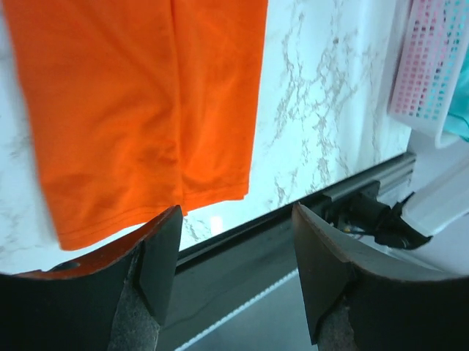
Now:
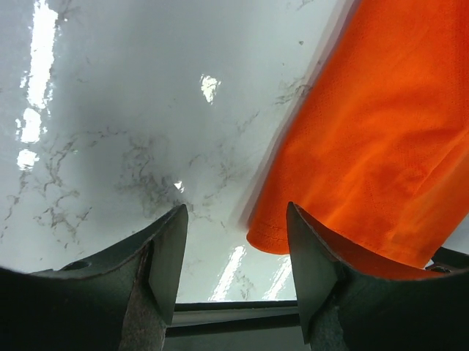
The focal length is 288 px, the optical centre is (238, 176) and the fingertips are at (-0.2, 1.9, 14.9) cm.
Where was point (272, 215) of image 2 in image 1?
[64, 226]
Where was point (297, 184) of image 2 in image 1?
[70, 198]
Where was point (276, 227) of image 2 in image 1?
[73, 231]
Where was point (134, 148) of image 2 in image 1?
out of view
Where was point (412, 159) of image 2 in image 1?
[160, 137]
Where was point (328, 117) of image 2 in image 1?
[61, 147]
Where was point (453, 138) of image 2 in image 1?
[171, 115]
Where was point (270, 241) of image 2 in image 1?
[76, 241]
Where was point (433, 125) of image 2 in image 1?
[154, 111]
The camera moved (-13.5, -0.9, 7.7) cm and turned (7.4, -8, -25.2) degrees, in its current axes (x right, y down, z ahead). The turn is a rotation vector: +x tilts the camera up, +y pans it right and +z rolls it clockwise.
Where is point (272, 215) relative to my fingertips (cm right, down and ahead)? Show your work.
Match in image 1: (64, 226)
Lens distortion: small
With the camera's turn undone = (64, 226) rotated by (-7.4, 8, 25.2) degrees = (100, 192)
Shift in x = 100 - 272 = -172 px
Pixels from centre = 100 - 238 = -138 px
Depth = (focal length · move right - pixels from centre · move ahead) / shift = (288 · (-13.5) - (-138) · 7.7) / (-172) = (-3888 - (-1062.6)) / (-172) = -2825.4 / (-172) = 16.4 cm
Right of the camera = (x - centre x) · depth / focal length = (272 - 238) · 16.4 / 288 = 1.9 cm
Down from the camera = (y - centre y) · depth / focal length = (215 - 176) · 16.4 / 288 = 2.2 cm
Offset = (right, down, depth) - fingertips = (1.9, 2.2, 16.4) - (-0.2, 1.9, 14.9) = (2.1, 0.3, 1.5) cm
Is that point where the fingertips would close? maybe
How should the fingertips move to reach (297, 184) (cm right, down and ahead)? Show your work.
Match in image 1: (70, 198)
Lens distortion: small
With the camera's turn undone = (70, 198) rotated by (-7.4, 8, 25.2) degrees = (117, 171)
Shift in x = 117 - 297 = -180 px
Pixels from centre = 117 - 238 = -121 px
Depth = (focal length · move right - pixels from centre · move ahead) / shift = (288 · (-13.5) - (-121) · 7.7) / (-180) = (-3888 - (-931.7)) / (-180) = -2956.3 / (-180) = 16.4 cm
Right of the camera = (x - centre x) · depth / focal length = (297 - 238) · 16.4 / 288 = 3.4 cm
Down from the camera = (y - centre y) · depth / focal length = (184 - 176) · 16.4 / 288 = 0.5 cm
Offset = (right, down, depth) - fingertips = (3.4, 0.5, 16.4) - (-0.2, 1.9, 14.9) = (3.6, -1.4, 1.5) cm
Is that point where the fingertips would close? no
